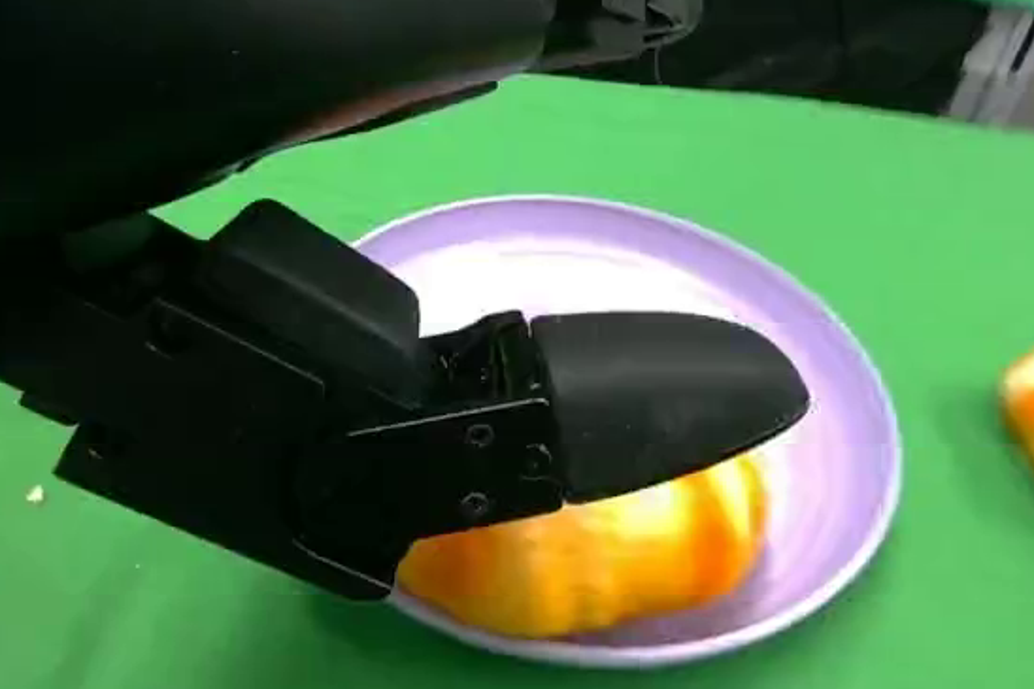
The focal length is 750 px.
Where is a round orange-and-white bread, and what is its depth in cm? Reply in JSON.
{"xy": [606, 557], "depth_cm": 16.1}
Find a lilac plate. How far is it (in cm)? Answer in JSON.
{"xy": [568, 265], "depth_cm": 30.3}
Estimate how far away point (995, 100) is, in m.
0.87
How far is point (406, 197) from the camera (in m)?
0.36
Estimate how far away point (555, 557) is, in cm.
15.8
